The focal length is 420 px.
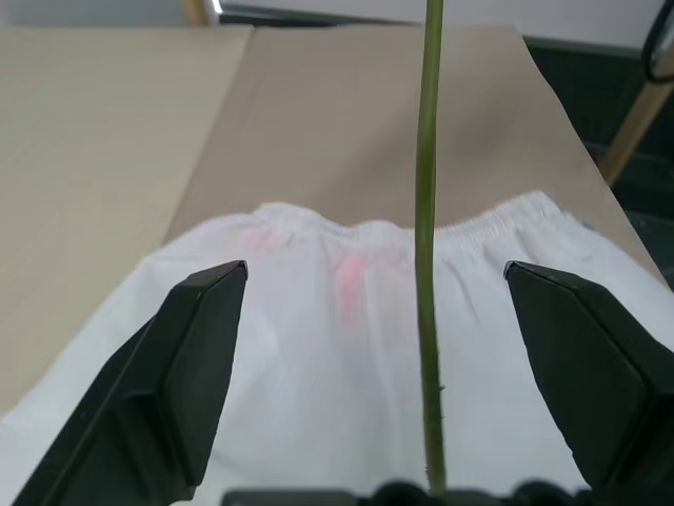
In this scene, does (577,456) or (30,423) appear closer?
(577,456)

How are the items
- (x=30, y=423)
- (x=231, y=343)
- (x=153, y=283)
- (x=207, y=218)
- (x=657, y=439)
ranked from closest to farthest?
(x=657, y=439) → (x=231, y=343) → (x=30, y=423) → (x=153, y=283) → (x=207, y=218)

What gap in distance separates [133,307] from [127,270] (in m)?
0.06

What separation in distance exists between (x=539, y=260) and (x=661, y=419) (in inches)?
9.89

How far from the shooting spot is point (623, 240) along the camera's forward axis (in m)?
0.33

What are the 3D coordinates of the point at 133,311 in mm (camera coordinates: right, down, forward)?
(-132, 37, 269)

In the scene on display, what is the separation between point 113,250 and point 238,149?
160 mm

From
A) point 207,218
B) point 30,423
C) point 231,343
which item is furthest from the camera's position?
point 207,218

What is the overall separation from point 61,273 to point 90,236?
41 mm

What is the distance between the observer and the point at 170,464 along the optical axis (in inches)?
2.69

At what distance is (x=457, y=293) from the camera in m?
0.28

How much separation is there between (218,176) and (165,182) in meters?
0.05

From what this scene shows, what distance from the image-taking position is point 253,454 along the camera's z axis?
0.22 metres

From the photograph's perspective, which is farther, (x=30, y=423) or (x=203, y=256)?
(x=203, y=256)

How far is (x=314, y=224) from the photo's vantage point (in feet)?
1.03

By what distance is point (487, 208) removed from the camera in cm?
35.7

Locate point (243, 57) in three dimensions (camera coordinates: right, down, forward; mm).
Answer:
(-127, -277, 571)

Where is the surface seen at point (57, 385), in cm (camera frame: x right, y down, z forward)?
(-16.2, 7.7, 23.9)

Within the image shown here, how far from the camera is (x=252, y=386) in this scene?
0.24 metres

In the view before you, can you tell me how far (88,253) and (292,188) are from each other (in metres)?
0.18

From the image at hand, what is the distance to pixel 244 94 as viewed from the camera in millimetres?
500

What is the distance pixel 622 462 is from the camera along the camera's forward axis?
6.6 centimetres

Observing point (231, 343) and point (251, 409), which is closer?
point (231, 343)
